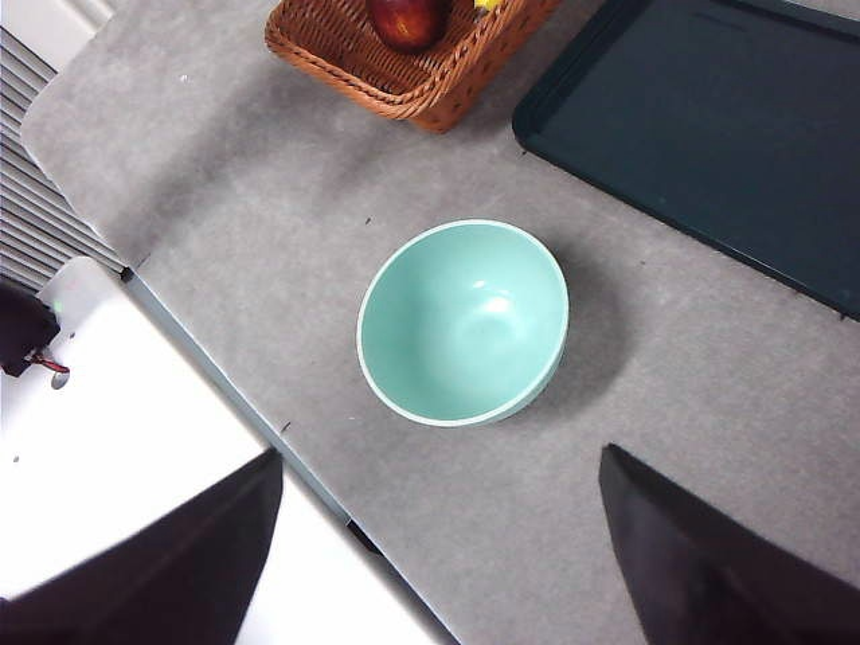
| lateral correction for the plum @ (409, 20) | left |
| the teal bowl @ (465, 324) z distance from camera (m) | 0.375 |
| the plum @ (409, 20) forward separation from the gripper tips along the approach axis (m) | 0.394 |
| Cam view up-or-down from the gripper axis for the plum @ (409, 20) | up |
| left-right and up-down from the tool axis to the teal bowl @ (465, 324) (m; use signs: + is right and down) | (0.015, 0.066) |
